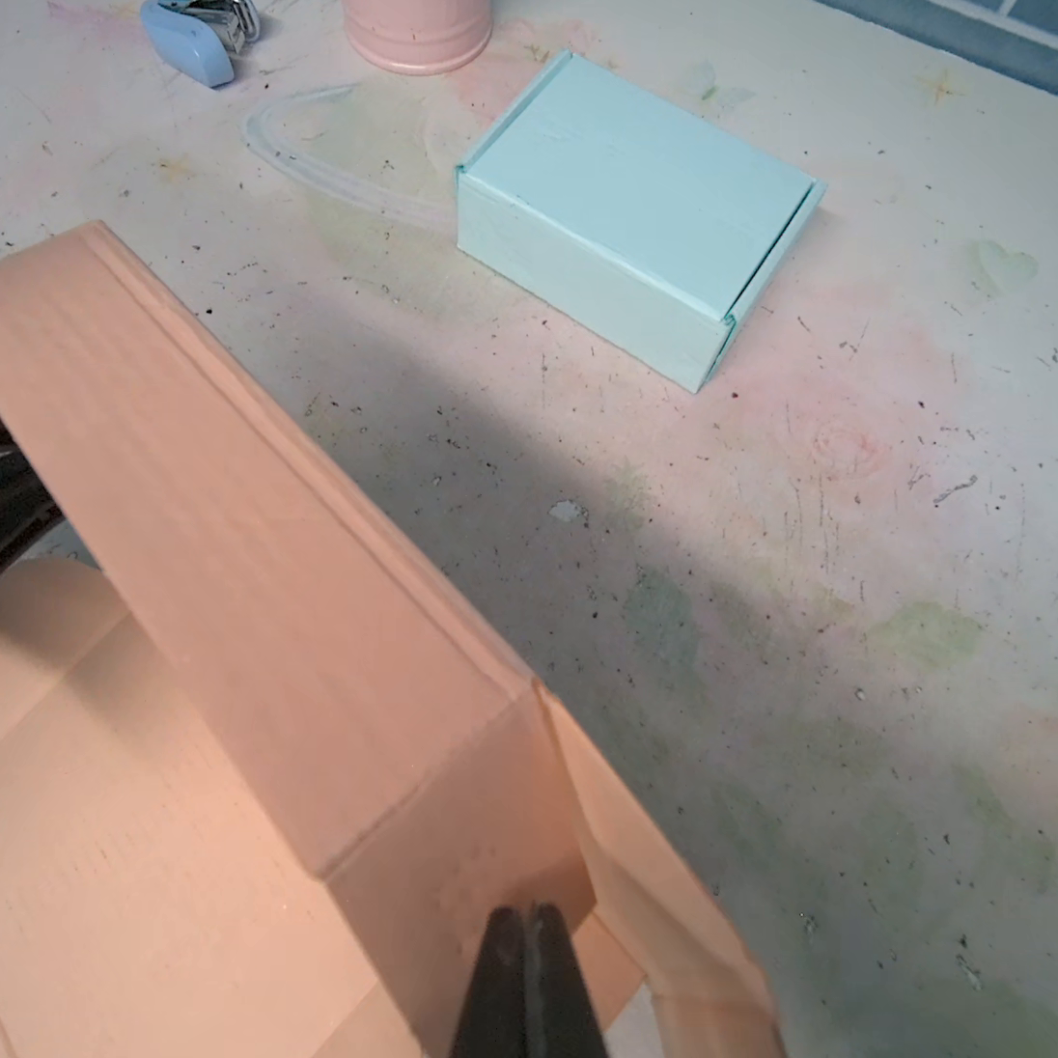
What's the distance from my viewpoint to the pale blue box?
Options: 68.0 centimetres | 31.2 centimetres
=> 31.2 centimetres
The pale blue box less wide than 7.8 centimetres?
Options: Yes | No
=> No
